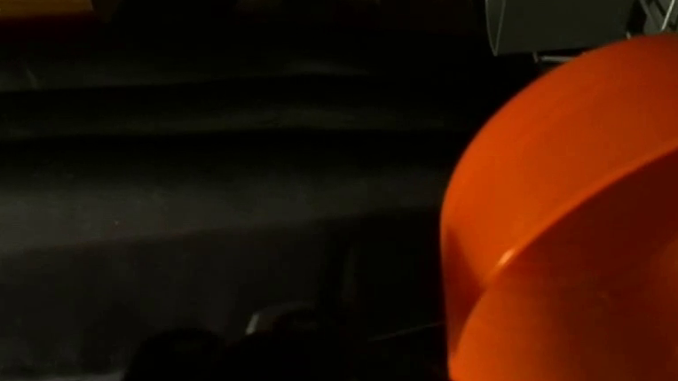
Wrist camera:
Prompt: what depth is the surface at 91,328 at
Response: 0.378 m

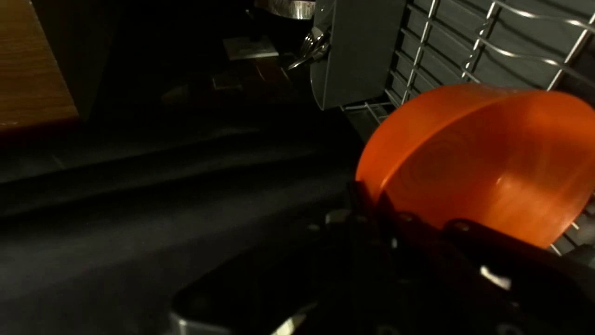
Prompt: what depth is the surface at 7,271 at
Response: 0.296 m

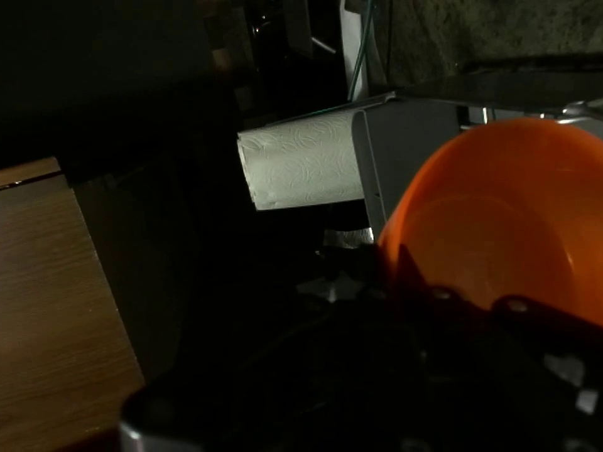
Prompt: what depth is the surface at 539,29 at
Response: 0.412 m

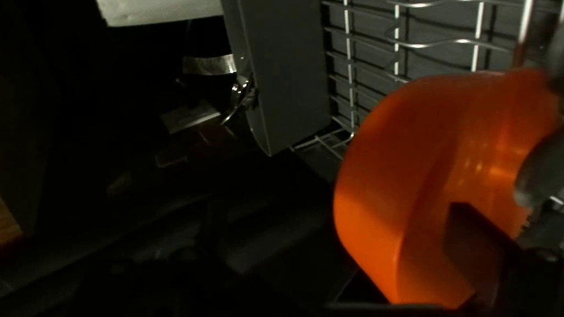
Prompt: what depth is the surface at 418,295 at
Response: 0.163 m

